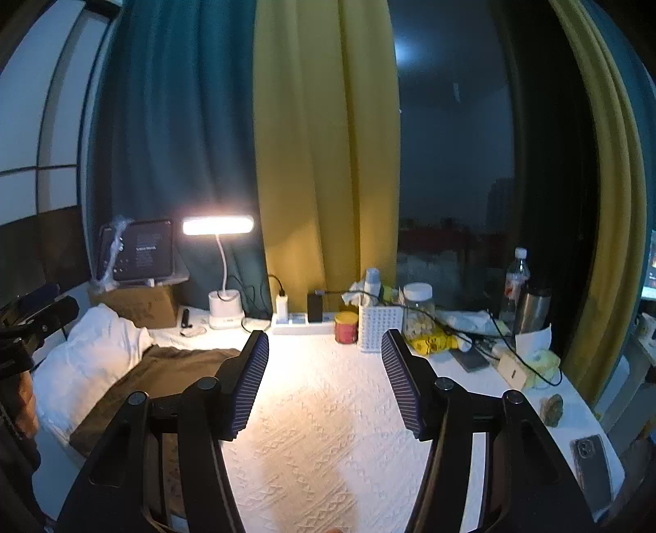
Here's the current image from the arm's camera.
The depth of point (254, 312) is 70.2cm.
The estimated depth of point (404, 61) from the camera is 62.8cm.
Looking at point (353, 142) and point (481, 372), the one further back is point (353, 142).
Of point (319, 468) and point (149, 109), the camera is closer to point (319, 468).
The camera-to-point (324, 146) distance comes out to 53.4cm.
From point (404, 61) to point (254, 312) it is 98.0cm.
